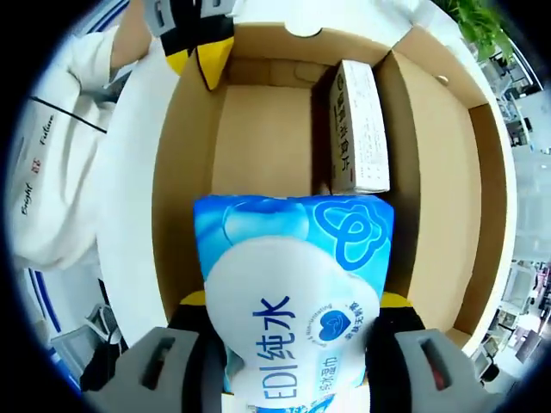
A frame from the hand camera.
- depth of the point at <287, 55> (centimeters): 12
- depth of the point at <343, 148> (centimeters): 13
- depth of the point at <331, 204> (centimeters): 8
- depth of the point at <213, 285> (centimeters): 6
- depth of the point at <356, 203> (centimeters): 8
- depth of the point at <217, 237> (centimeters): 7
